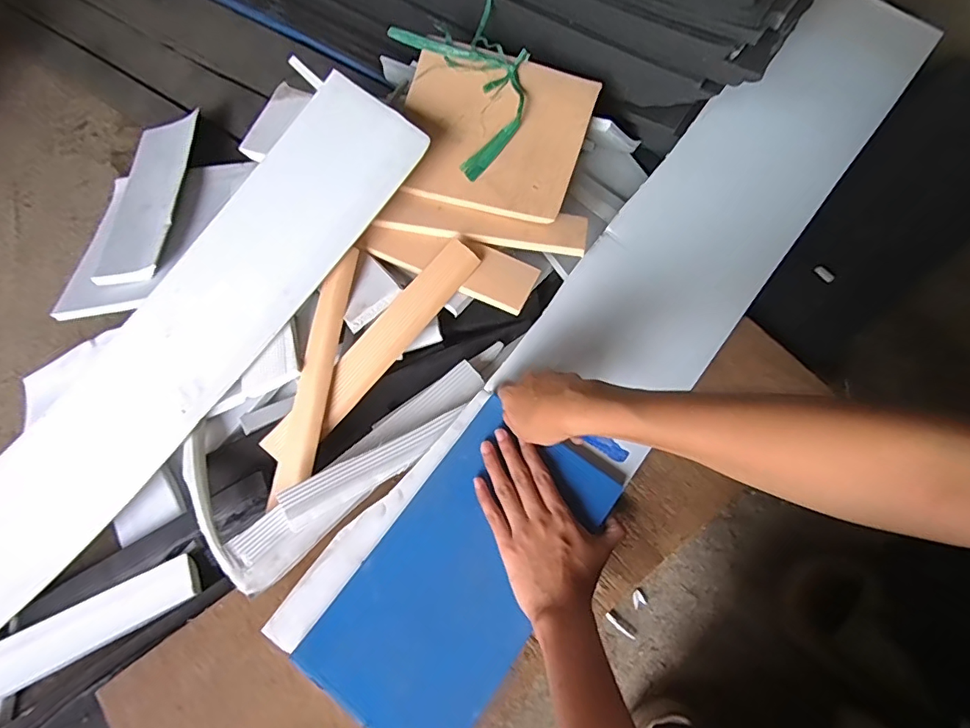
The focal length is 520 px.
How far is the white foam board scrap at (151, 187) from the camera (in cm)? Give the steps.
Edges: (176, 120), (119, 284)
Real size ≈ 22.2 cm
Size in the image = √((176 - 119)² + (284 - 120)²) = 174 px
Depth = focal length × real size / size in the image = 520 × 22.2 / 174 = 66.3 cm
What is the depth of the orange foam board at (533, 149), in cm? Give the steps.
Edges: (404, 101), (583, 143)
Real size ≈ 19.3 cm
Size in the image = √((583 - 404)² + (143 - 101)²) = 184 px
Depth = focal length × real size / size in the image = 520 × 19.3 / 184 = 54.5 cm
